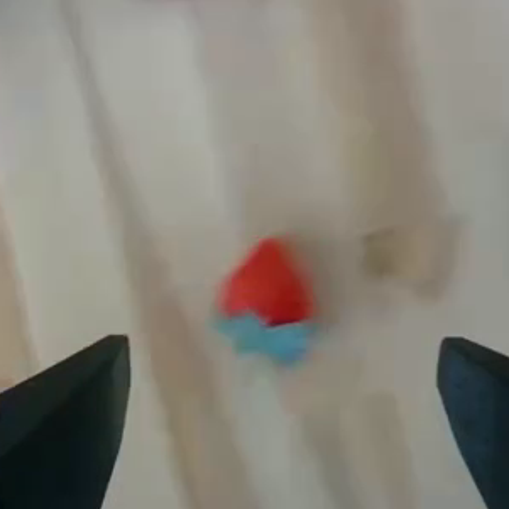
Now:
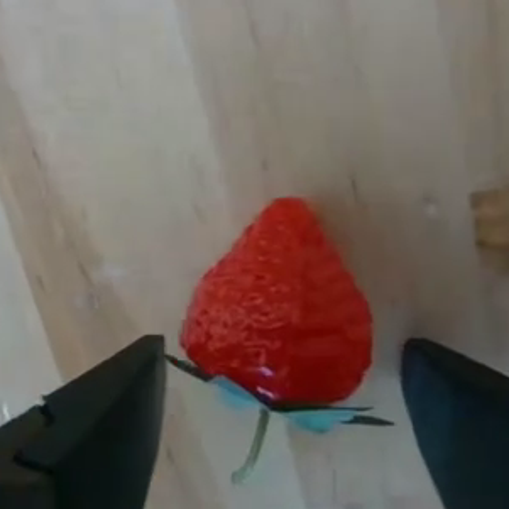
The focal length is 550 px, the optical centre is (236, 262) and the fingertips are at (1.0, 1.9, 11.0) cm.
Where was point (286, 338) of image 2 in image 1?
[267, 298]
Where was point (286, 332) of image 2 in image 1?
[266, 295]
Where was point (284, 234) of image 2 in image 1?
[264, 253]
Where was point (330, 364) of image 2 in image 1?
[292, 309]
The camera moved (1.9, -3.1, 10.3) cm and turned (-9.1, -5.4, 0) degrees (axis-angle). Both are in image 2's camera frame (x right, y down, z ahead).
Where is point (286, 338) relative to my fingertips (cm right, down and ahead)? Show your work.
Same point in image 1: (267, 298)
Lens distortion: small
Without the rotation = (267, 298) rotated by (9.1, 5.4, 0) degrees = (320, 210)
Shift in y = 210 - 338 = -128 px
Pixels from centre = 210 - 262 = -52 px
Depth = (focal length × move down - pixels from centre × move ahead) / shift = (550 × (-3.1) - (-52) × 10.3) / (-128) = (-1705 - (-535.6)) / (-128) = -1169.4 / (-128) = 9.1 cm
Right of the camera = (x - centre x) × depth / focal length = (286 - 236) × 9.1 / 550 = 0.8 cm
Down from the camera = (y - centre y) × depth / focal length = (338 - 262) × 9.1 / 550 = 1.3 cm
Offset = (right, down, depth) - fingertips = (0.8, 1.3, 9.1) - (1.0, 1.9, 11.0) = (-0.2, -0.6, -1.9) cm
Between the fingers? maybe
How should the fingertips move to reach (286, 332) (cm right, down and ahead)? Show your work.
Same point in image 1: (266, 295)
Lens distortion: small
Without the rotation = (266, 295) rotated by (9.1, 5.4, 0) degrees = (319, 207)
Shift in y = 207 - 332 = -125 px
Pixels from centre = 207 - 262 = -55 px
Depth = (focal length × move down - pixels from centre × move ahead) / shift = (550 × (-3.1) - (-55) × 10.3) / (-125) = (-1705 - (-566.5)) / (-125) = -1138.5 / (-125) = 9.1 cm
Right of the camera = (x - centre x) × depth / focal length = (286 - 236) × 9.1 / 550 = 0.8 cm
Down from the camera = (y - centre y) × depth / focal length = (332 - 262) × 9.1 / 550 = 1.2 cm
Offset = (right, down, depth) - fingertips = (0.8, 1.2, 9.1) - (1.0, 1.9, 11.0) = (-0.2, -0.7, -1.9) cm
Between the fingers? maybe
